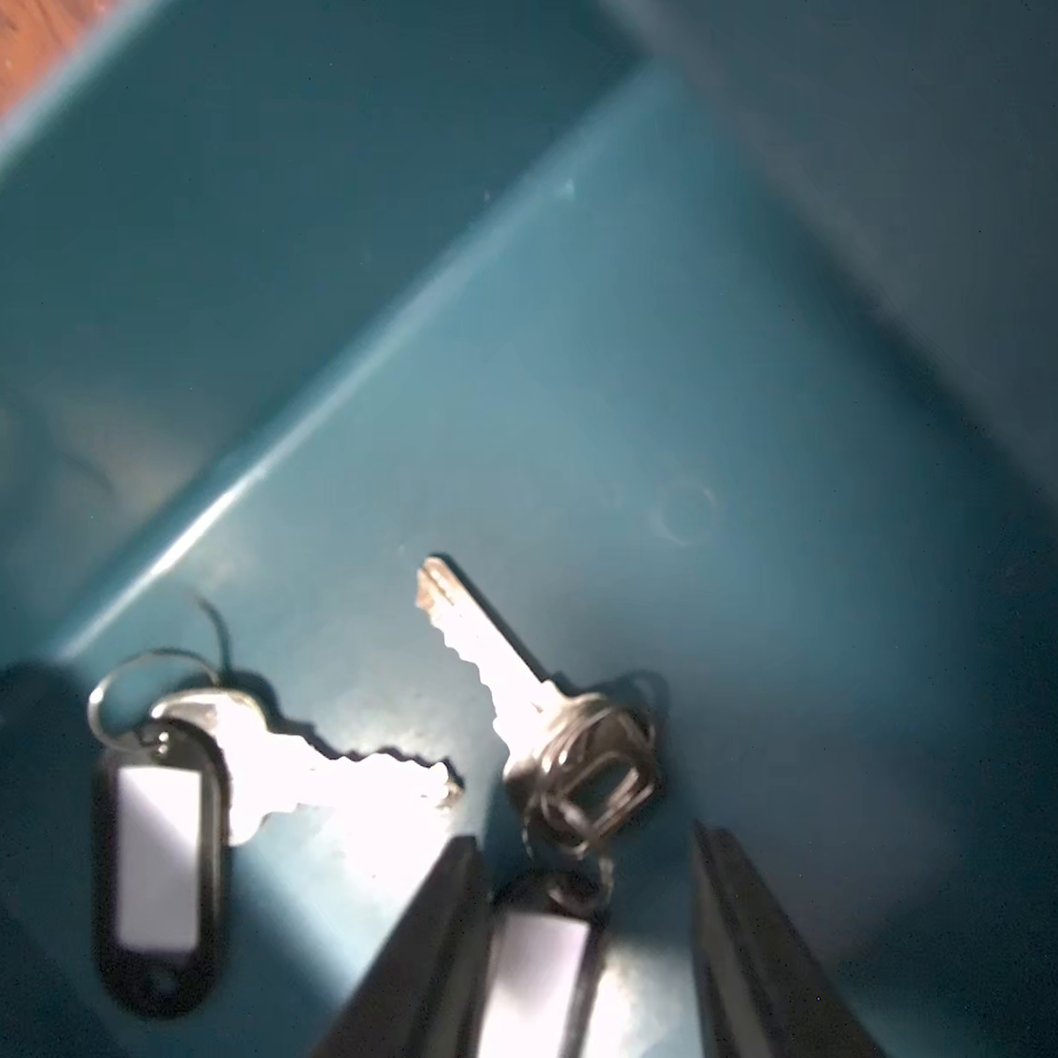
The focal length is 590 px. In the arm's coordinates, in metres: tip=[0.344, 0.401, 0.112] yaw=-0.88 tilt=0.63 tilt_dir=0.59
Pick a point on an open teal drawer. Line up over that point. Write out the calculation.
Open teal drawer: pixel (337, 301)
Going straight down, the gripper lands at: (557, 846)
Offset right in the image ≈ -0.038 m
Offset up in the image ≈ 0.084 m
Image right, in the arm's axes = (cos(yaw), sin(yaw)) = (cos(-0.88), sin(-0.88)) = (0.637, -0.771)
Image up, in the arm's axes = (-sin(yaw), cos(yaw)) = (0.771, 0.637)
Move = offset right × image right + offset up × image up = -0.038 × (0.637, -0.771) + 0.084 × (0.771, 0.637) = (0.041, 0.083) m
New position = tip + move = (0.344, 0.401) + (0.041, 0.083) = (0.385, 0.484) m
Length of the move = √(0.041² + 0.083²) = 0.093 m
Lined up to begin with (within 0.02 m)? 0.093 ≥ 0.02, so no
